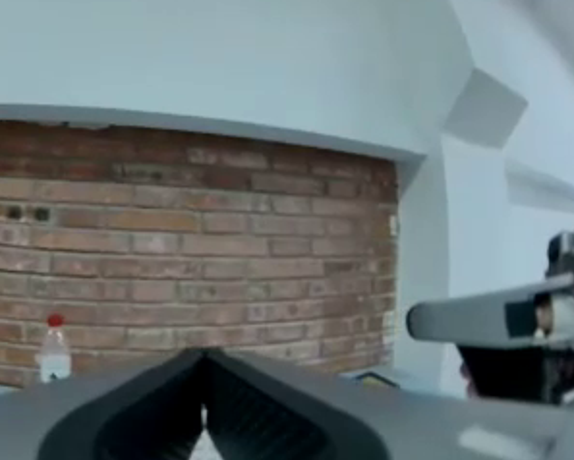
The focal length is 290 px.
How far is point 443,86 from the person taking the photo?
2.718 feet

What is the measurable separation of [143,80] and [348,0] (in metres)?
0.734

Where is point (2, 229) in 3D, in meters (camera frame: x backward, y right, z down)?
(-0.468, -0.646, 0.009)

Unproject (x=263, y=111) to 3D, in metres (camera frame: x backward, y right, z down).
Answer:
(-0.651, -0.045, -0.275)

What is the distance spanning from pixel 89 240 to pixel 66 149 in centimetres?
23.6

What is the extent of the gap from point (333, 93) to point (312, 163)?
8.19 inches

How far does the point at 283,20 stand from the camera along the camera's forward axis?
0.696m

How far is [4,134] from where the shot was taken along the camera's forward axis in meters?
0.466

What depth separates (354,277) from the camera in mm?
928

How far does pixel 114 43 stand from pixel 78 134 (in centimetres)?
24.1

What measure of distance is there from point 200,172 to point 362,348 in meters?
0.739

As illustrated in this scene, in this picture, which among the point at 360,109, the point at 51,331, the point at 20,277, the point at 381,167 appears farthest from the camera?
the point at 381,167

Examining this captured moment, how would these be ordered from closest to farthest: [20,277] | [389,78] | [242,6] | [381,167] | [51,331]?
[51,331] → [20,277] → [242,6] → [389,78] → [381,167]

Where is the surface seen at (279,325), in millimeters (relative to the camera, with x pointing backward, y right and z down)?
(-801, -14, 263)

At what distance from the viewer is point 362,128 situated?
2.593 ft

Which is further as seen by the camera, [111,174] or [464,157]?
[464,157]

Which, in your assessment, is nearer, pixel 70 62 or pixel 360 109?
pixel 70 62

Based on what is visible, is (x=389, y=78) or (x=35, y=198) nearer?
(x=35, y=198)

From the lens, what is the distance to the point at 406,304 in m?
0.979

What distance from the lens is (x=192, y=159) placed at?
0.700 metres

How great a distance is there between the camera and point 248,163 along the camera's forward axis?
30.45 inches

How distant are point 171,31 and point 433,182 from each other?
0.846 meters

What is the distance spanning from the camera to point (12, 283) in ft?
1.563
